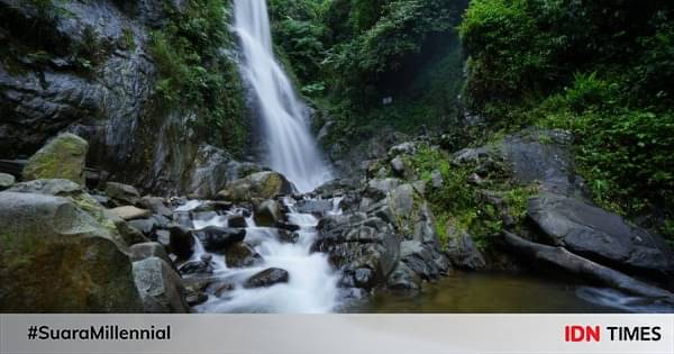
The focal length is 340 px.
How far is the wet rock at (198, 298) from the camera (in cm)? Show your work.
Opposite edges: (186, 301), (207, 294)
Physical size ≈ 14.7 cm
Apparent size = sqrt((207 - 186)^2 + (301 - 294)^2) = 22 px
Distance = focal length * physical size / apparent size = 340 * 14.7 / 22 = 227.2 cm
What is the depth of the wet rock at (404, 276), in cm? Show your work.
Opposite edges: (387, 279), (421, 279)
Physical size ≈ 25.8 cm
Apparent size = 421 - 387 = 34 px
Distance = focal length * physical size / apparent size = 340 * 25.8 / 34 = 258.0 cm
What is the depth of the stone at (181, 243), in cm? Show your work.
Opposite edges: (181, 226), (181, 260)
Physical size ≈ 30.5 cm
Apparent size = 260 - 226 = 34 px
Distance = focal length * physical size / apparent size = 340 * 30.5 / 34 = 305.0 cm
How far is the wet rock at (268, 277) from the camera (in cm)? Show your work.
Opposite edges: (243, 284), (288, 274)
Physical size ≈ 36.3 cm
Apparent size = sqrt((288 - 243)^2 + (284 - 274)^2) = 46 px
Distance = focal length * physical size / apparent size = 340 * 36.3 / 46 = 268.3 cm
